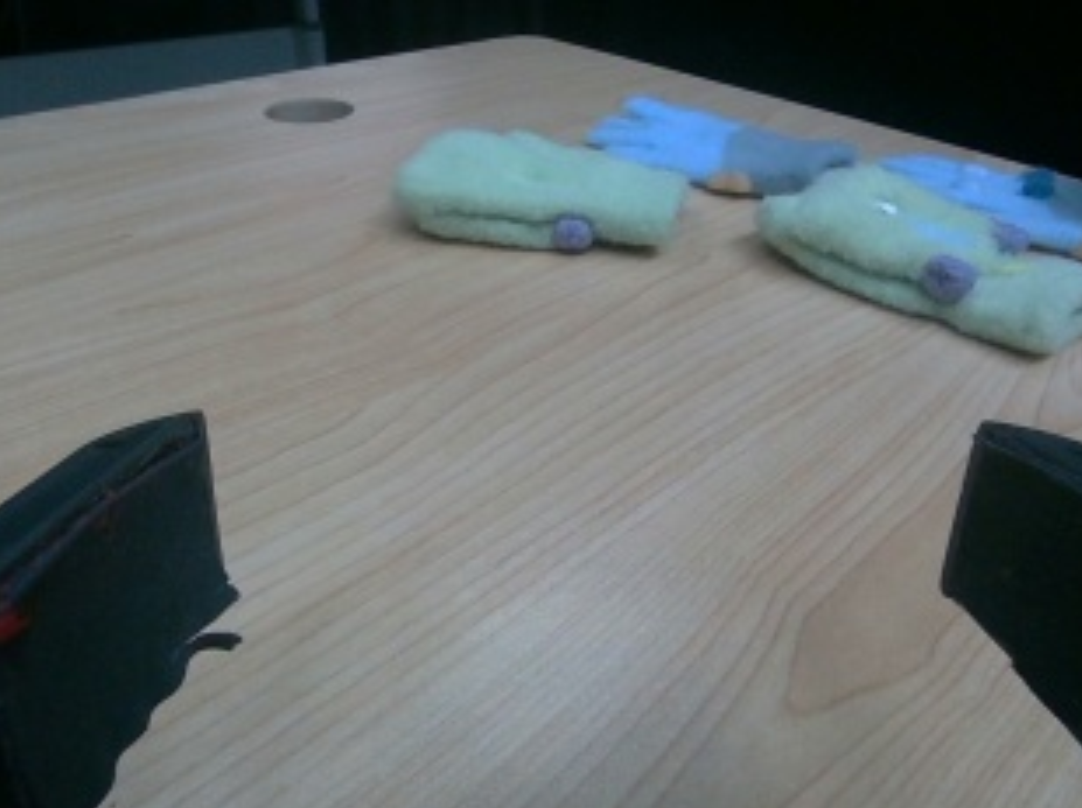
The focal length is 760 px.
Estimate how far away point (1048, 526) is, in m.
0.075
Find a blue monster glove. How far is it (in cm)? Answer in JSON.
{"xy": [737, 159], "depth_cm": 35.1}
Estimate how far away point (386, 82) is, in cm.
48.6
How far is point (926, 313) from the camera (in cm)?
26.0
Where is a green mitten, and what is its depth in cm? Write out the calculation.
Location: (519, 190)
Opposite edges: (397, 180), (680, 202)
Size in the image = sqrt((680 - 397)**2 + (202 - 180)**2) = 284 px
Real size ~ 10.8 cm
Depth = focal length * real size / size in the image = 760 * 10.8 / 284 = 28.9 cm
